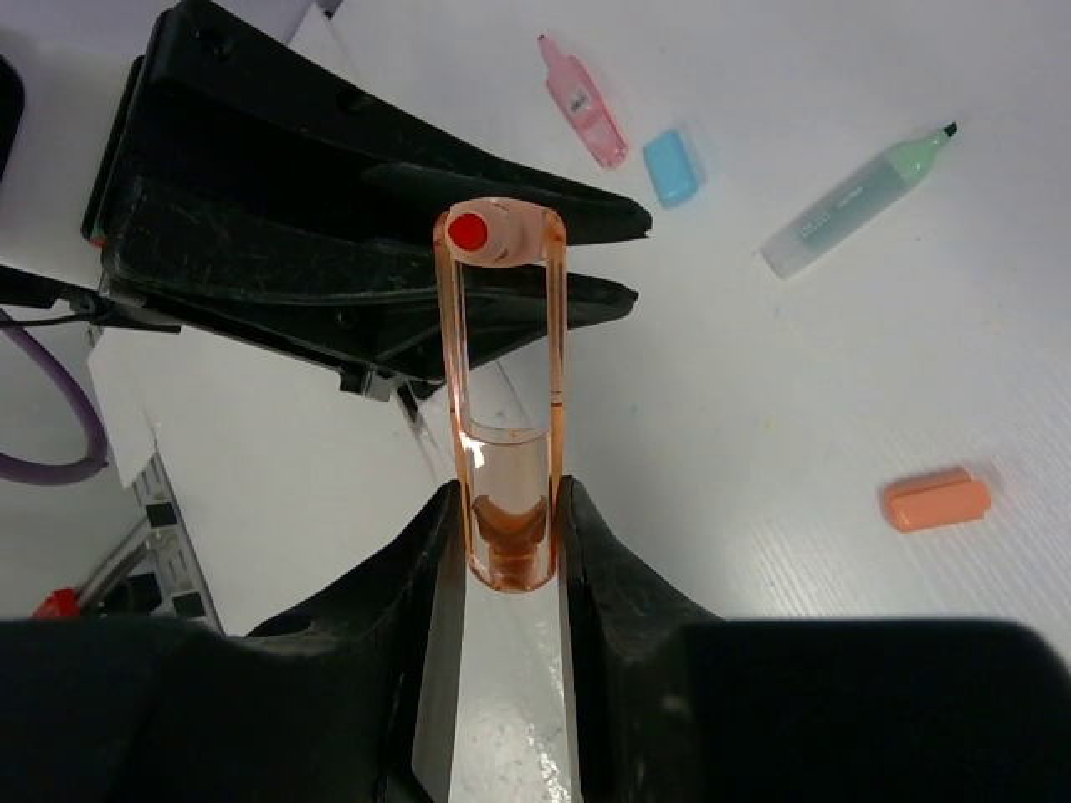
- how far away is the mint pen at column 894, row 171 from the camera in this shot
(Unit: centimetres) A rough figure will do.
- The mint pen at column 894, row 171 sits 32cm from the camera.
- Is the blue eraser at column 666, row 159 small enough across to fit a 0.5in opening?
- no
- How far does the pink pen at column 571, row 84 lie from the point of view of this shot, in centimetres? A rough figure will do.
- The z-distance from the camera to the pink pen at column 571, row 84 is 43cm.
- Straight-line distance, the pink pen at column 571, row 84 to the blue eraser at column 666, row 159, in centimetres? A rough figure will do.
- Straight-line distance, the pink pen at column 571, row 84 to the blue eraser at column 666, row 159: 10cm.
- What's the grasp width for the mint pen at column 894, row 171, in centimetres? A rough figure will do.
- The width of the mint pen at column 894, row 171 is 2cm.
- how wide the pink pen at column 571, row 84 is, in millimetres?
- The breadth of the pink pen at column 571, row 84 is about 26mm.
